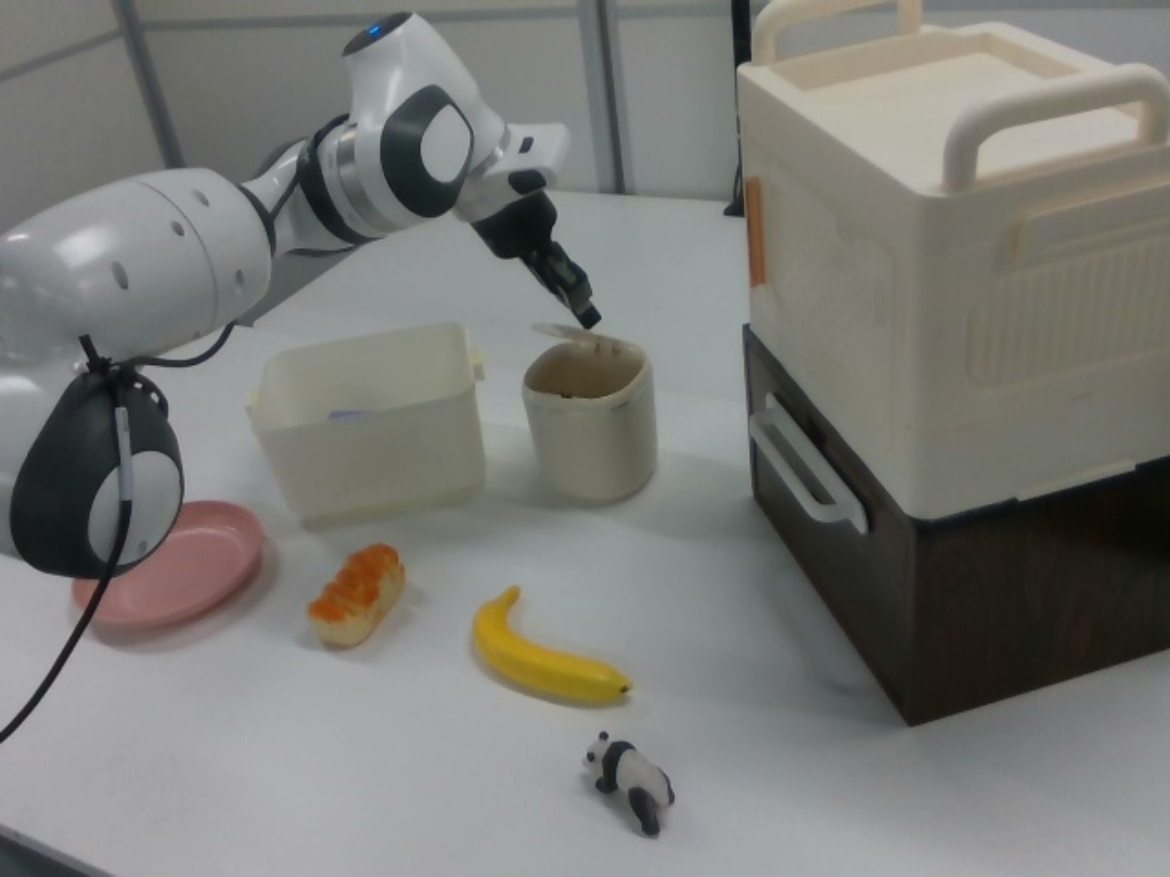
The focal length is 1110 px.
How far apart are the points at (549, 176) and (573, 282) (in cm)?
11.4
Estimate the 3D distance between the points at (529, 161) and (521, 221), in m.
0.070
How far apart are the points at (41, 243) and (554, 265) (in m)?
0.506
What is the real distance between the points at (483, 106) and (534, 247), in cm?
13.5
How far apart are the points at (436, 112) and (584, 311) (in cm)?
28.9
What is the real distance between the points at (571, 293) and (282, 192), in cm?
28.1
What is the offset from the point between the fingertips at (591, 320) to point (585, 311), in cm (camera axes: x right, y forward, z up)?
-0.6, -2.5, 0.7
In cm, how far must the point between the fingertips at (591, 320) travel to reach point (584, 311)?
2.8
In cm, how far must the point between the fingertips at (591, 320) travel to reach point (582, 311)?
2.9
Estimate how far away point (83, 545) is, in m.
0.602
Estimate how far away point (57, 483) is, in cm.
58.9
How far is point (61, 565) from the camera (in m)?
0.609
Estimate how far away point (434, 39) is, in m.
0.925
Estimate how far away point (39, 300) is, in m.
0.621
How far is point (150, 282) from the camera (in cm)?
65.8
